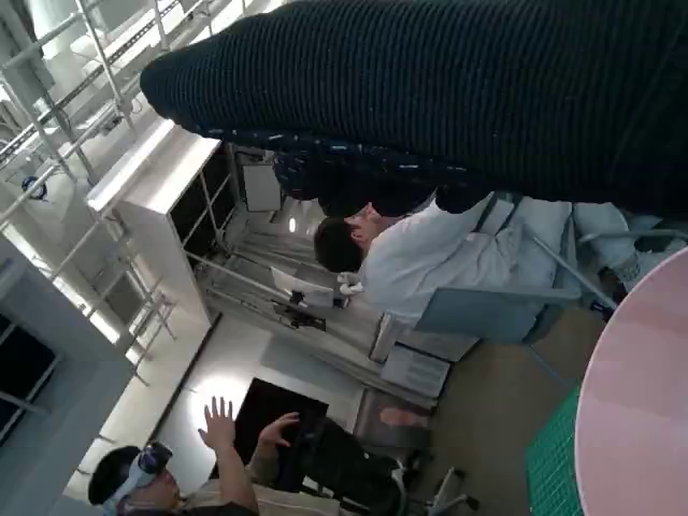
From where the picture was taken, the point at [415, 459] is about 387 centimeters away.
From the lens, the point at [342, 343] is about 444 centimeters away.
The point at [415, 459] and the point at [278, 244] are 283 centimeters apart.
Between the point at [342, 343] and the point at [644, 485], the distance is 423 centimeters.
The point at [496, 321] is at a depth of 141 centimeters.
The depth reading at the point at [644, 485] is 29 centimeters.
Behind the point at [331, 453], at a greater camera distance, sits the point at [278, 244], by 262 centimeters.
